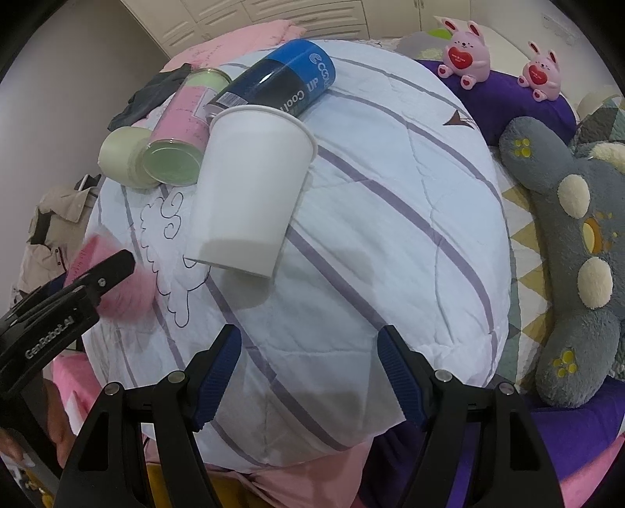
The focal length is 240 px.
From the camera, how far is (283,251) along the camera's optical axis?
0.494 ft

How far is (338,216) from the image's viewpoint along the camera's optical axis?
0.147 metres

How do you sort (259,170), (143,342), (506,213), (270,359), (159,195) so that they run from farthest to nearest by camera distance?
(506,213) > (159,195) > (143,342) > (270,359) > (259,170)

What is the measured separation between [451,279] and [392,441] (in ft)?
0.875

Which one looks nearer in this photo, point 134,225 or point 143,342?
point 143,342

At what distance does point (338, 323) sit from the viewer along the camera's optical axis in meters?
0.129

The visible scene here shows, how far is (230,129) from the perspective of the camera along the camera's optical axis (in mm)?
109

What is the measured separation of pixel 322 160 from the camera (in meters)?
0.164

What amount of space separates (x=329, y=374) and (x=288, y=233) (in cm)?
8.9

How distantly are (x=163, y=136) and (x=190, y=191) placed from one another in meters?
0.064

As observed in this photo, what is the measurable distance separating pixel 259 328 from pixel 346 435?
0.084 m

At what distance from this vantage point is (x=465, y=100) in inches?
13.38

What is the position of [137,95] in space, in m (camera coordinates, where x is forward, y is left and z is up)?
(0.701, 0.815, 0.821)

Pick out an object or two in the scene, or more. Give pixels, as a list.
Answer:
- grey plush [578, 254]

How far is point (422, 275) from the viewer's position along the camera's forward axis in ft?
0.405

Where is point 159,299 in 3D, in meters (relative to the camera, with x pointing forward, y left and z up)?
(0.175, 0.125, -0.027)

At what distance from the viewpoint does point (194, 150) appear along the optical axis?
0.165 metres

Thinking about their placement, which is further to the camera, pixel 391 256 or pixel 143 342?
pixel 143 342
